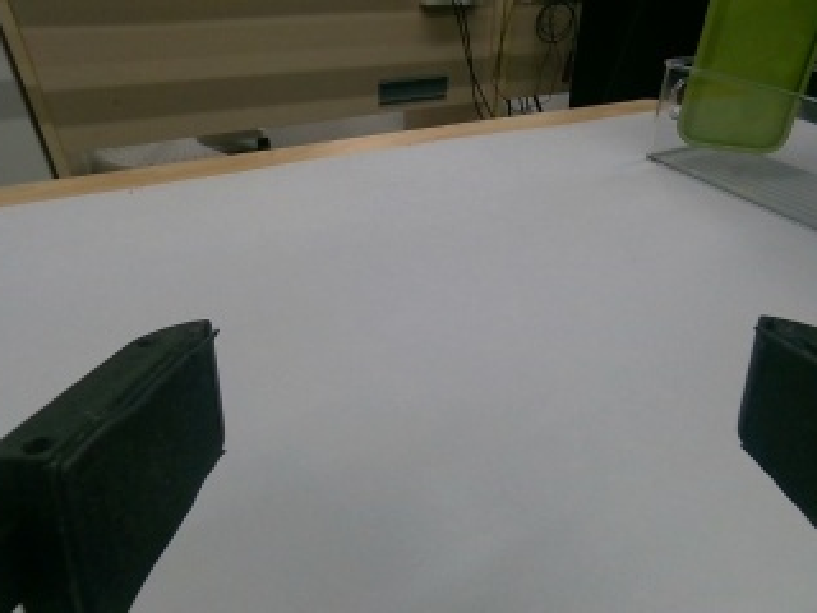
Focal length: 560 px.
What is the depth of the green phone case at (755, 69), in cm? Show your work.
Physical size ~ 7.6 cm
Edge pixels: (698, 53), (806, 84)
Size in pixels = sqrt((806 - 698)**2 + (84 - 53)**2) = 112 px
Depth = focal length * physical size / size in pixels = 560 * 7.6 / 112 = 38.0 cm
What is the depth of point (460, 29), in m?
1.50
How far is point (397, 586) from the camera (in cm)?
15.3
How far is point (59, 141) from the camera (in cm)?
122.1
